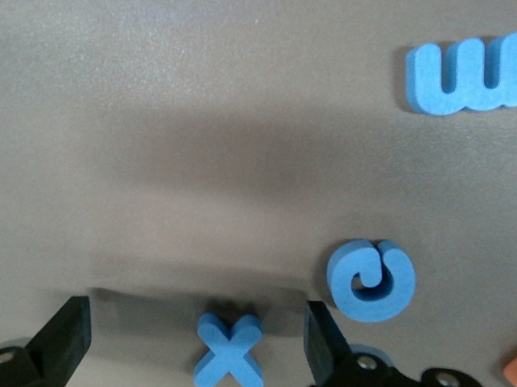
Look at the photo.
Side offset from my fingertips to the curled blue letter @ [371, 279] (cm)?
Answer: right: 6.8 centimeters
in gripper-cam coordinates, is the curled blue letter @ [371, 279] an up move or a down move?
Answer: up
